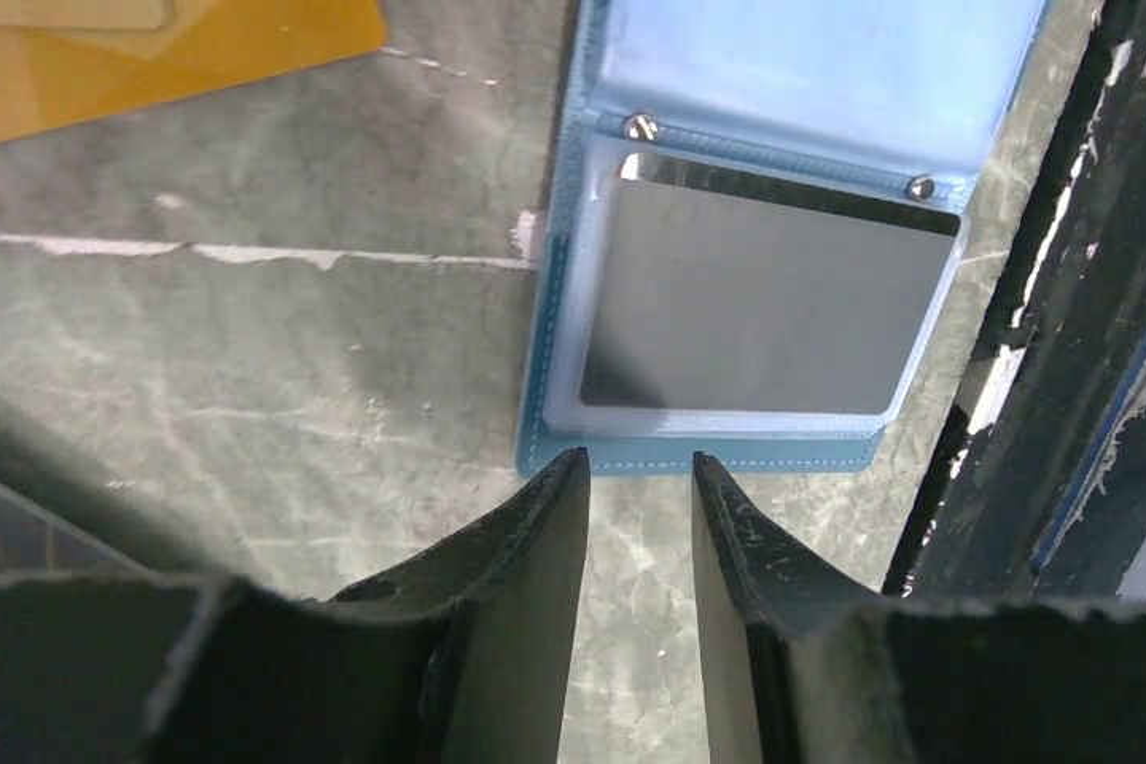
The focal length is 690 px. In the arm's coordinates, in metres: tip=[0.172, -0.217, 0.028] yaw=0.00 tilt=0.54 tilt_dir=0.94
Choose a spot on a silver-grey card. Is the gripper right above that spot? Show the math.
Silver-grey card: pixel (760, 303)
Spot straight below the gripper: (624, 439)
Error right in the picture ≈ 0.031 m
Error up in the picture ≈ 0.031 m
Picture right, in the arm's axes = (cos(yaw), sin(yaw)) = (cos(0.00), sin(0.00)) = (1.000, 0.000)
Picture up, in the arm's axes = (-sin(yaw), cos(yaw)) = (0.000, 1.000)
Move = error right × picture right + error up × picture up = 0.031 × (1.000, 0.000) + 0.031 × (0.000, 1.000) = (0.031, 0.031) m
Target = tip + move = (0.172, -0.217) + (0.031, 0.031) = (0.203, -0.186) m
Length of the move = √(0.031² + 0.031²) = 0.044 m
Lined up (within 0.02 m)? 0.044 ≥ 0.02, so no
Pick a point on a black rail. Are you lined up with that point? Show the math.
Black rail: pixel (1094, 317)
Spot straight below the gripper: (624, 439)
Error right in the picture ≈ 0.155 m
Error up in the picture ≈ 0.009 m
Picture right, in the arm's axes = (cos(yaw), sin(yaw)) = (cos(0.00), sin(0.00)) = (1.000, 0.000)
Picture up, in the arm's axes = (-sin(yaw), cos(yaw)) = (0.000, 1.000)
Move = error right × picture right + error up × picture up = 0.155 × (1.000, 0.000) + 0.009 × (0.000, 1.000) = (0.155, 0.009) m
Target = tip + move = (0.172, -0.217) + (0.155, 0.009) = (0.327, -0.208) m
Length of the move = √(0.155² + 0.009²) = 0.155 m
Lined up (within 0.02 m)? 0.155 ≥ 0.02, so no
